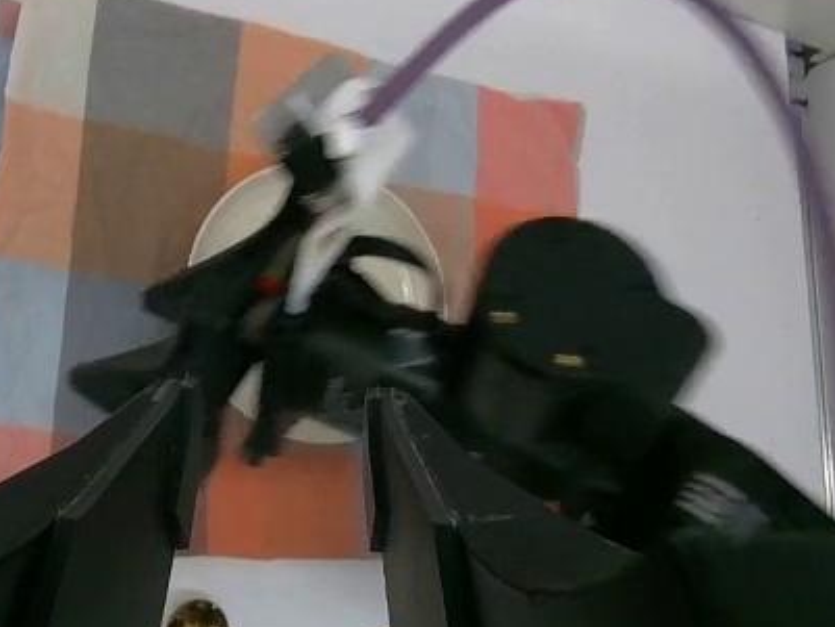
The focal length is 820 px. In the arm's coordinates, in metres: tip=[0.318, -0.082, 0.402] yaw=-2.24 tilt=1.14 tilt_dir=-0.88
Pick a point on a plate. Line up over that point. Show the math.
Plate: pixel (252, 201)
Where the gripper would land: (36, 462)
Error right in the image ≈ 0.128 m
Error up in the image ≈ 0.180 m
Image right, in the arm's axes = (cos(yaw), sin(yaw)) = (cos(-2.24), sin(-2.24)) = (-0.620, -0.784)
Image up, in the arm's axes = (-sin(yaw), cos(yaw)) = (0.784, -0.620)
Move = error right × image right + error up × image up = 0.128 × (-0.620, -0.784) + 0.180 × (0.784, -0.620) = (0.062, -0.212) m
Goal = tip + move = (0.318, -0.082) + (0.062, -0.212) = (0.380, -0.294) m
Length of the move = √(0.062² + (-0.212)²) = 0.221 m
Lined up to begin with (within 0.02 m)? 0.221 ≥ 0.02, so no
